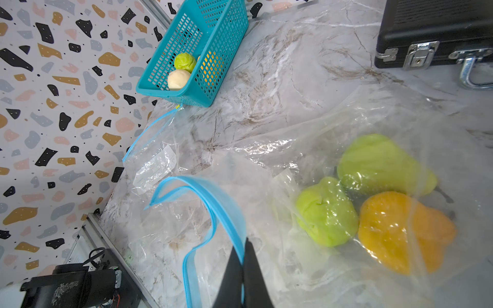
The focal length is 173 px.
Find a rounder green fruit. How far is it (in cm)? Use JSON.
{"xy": [326, 212], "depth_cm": 22.2}
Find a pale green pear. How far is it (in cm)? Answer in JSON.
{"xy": [379, 165], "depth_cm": 21.5}
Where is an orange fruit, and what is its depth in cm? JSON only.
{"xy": [400, 229], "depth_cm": 17.4}
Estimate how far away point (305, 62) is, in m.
0.369
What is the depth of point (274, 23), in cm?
46.7
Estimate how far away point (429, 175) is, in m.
0.202
